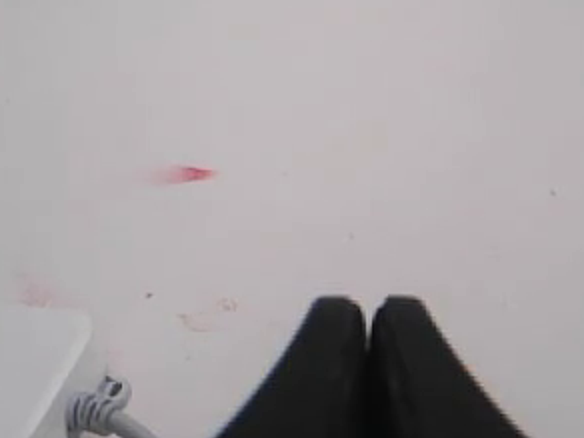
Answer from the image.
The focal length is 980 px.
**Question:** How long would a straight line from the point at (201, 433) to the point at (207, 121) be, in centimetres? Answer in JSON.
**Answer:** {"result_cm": 20.7}

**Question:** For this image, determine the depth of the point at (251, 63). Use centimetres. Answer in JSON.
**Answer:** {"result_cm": 55.8}

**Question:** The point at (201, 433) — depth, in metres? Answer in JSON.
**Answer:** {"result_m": 0.350}

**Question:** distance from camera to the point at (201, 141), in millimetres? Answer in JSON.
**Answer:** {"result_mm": 500}

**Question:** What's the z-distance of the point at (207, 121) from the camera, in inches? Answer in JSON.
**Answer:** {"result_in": 20.3}

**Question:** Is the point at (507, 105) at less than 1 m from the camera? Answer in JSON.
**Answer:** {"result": true}

